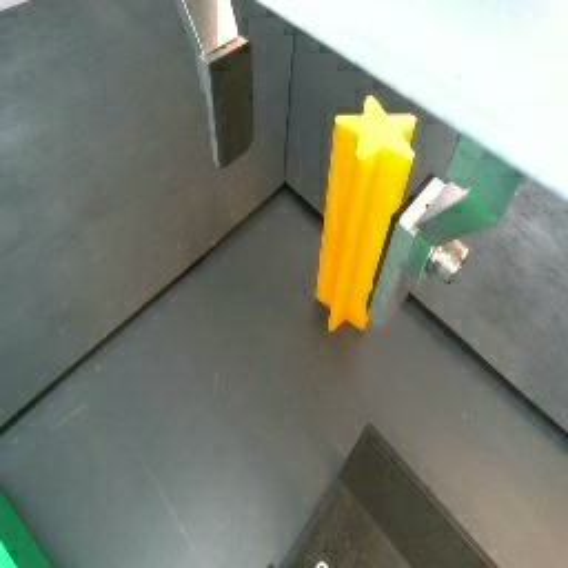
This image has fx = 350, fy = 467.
Based on this photo, what's the distance between pixel (x=398, y=447) and pixel (x=349, y=72) in cm?
28.7 centimetres
Based on this photo, what's the distance between pixel (x=300, y=518) and pixel (x=444, y=435) in cm?
12.9 centimetres
Based on this photo, what's the distance between pixel (x=293, y=469) and pixel (x=278, y=98) in cm?
30.2 centimetres
Which is farther out, pixel (x=300, y=518) or pixel (x=278, y=98)?
Pixel (x=278, y=98)
Which is closest to the camera between pixel (x=349, y=72) and pixel (x=293, y=469)?
Pixel (x=293, y=469)
Range to pixel (x=398, y=447) in cm?
28.0 centimetres
